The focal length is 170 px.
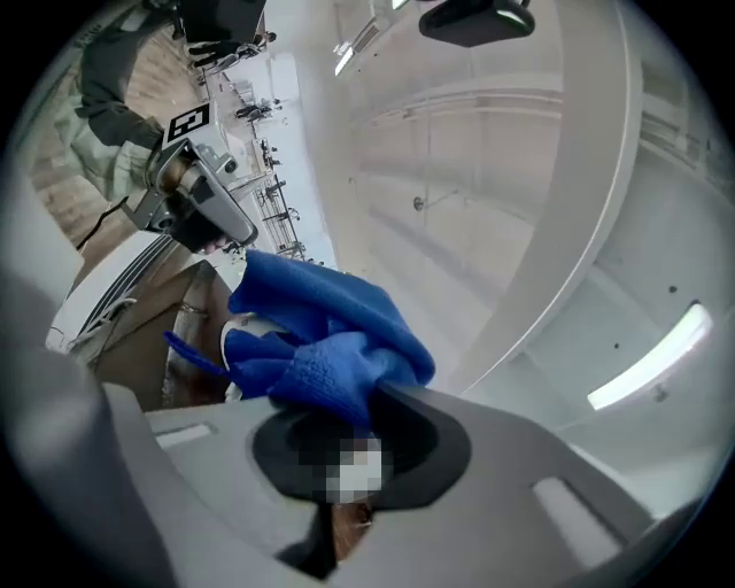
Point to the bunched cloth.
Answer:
(324, 335)

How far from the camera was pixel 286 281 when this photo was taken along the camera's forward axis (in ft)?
0.315

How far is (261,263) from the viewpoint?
9.9 cm
